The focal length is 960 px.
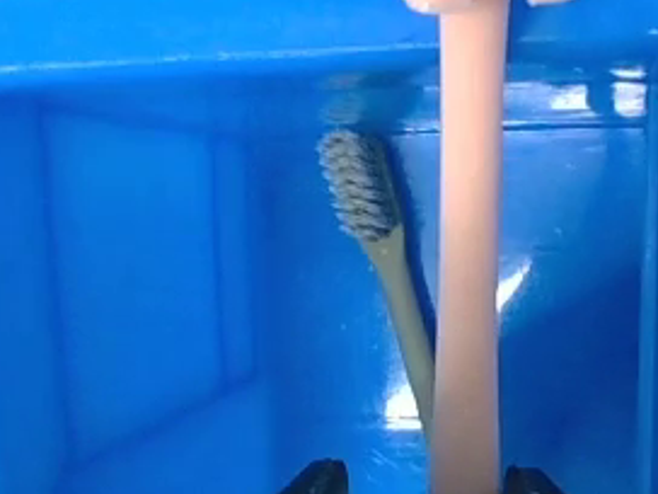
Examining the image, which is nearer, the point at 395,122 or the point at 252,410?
the point at 395,122

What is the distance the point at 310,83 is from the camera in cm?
11.7

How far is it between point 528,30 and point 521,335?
9.1 cm

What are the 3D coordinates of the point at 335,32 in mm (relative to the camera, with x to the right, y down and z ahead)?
(1, -22, 103)

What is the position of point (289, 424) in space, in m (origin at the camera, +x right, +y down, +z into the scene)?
(-0.008, 0.037, 0.195)

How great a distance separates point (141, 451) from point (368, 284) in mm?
56

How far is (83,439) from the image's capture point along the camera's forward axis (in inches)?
5.60

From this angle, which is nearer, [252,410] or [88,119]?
[88,119]

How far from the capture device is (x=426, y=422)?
17.9 cm

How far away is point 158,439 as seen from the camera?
16.0cm

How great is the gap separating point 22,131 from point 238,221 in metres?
0.061

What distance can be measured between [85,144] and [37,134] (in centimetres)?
1.0

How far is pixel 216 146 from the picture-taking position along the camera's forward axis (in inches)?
7.12

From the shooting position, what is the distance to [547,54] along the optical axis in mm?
95

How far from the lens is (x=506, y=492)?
12.8 centimetres

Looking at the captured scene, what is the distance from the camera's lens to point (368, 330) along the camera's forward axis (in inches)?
7.41

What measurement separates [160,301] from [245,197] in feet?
0.117

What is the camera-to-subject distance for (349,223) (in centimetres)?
17.7

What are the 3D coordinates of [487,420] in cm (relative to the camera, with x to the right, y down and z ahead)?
(2.0, 2.2, 11.7)

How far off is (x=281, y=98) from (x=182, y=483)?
0.239 feet
